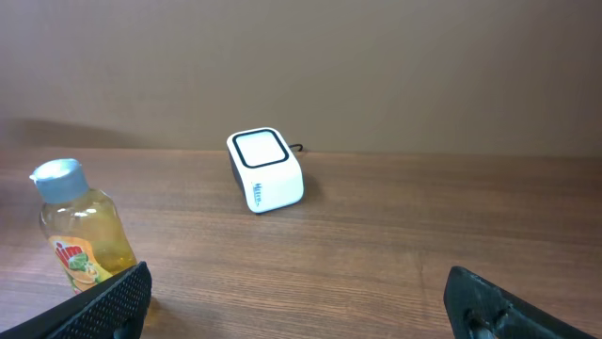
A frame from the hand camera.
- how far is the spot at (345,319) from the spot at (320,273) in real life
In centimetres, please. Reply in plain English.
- Roughly 6.3 centimetres.
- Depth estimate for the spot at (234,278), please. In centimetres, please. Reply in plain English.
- Somewhere near 33.9 centimetres.
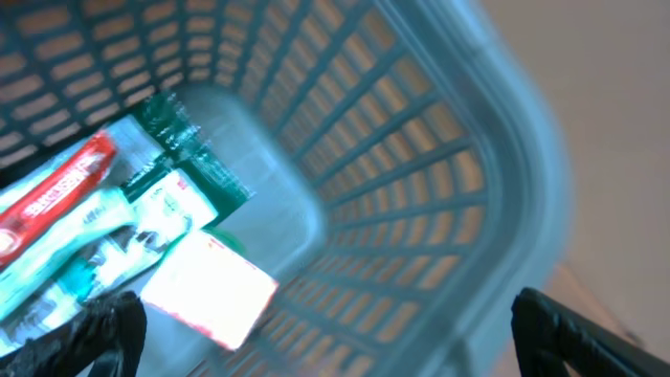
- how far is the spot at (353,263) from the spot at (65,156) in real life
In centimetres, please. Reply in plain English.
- Roughly 26.0 centimetres.
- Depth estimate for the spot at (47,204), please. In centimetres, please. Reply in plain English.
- Somewhere near 25.4 centimetres.
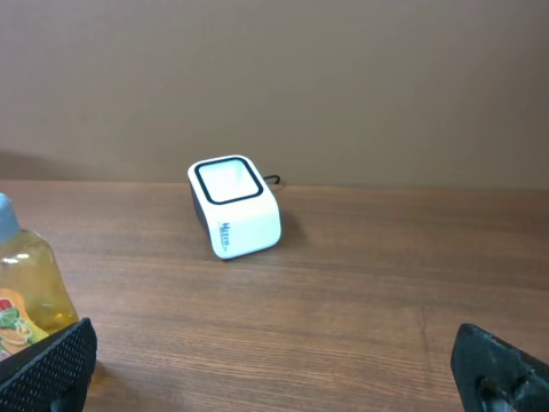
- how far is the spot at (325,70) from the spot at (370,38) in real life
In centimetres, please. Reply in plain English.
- Roughly 7.4 centimetres.
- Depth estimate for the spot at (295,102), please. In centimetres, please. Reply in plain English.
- Somewhere near 57.2 centimetres.
